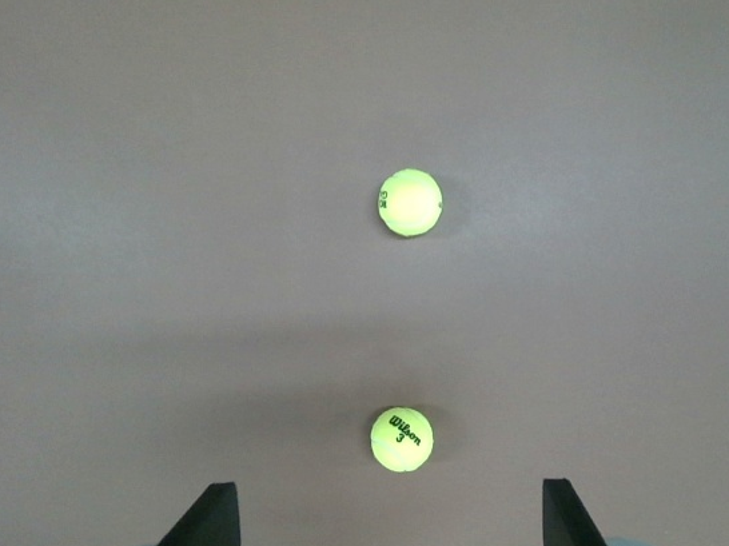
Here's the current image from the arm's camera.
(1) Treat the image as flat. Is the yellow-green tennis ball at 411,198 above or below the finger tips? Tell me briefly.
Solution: In the image, the yellow-green tennis ball at 411,198 is above the finger tips.
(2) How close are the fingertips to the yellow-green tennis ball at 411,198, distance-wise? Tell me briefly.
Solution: 388 mm, roughly.
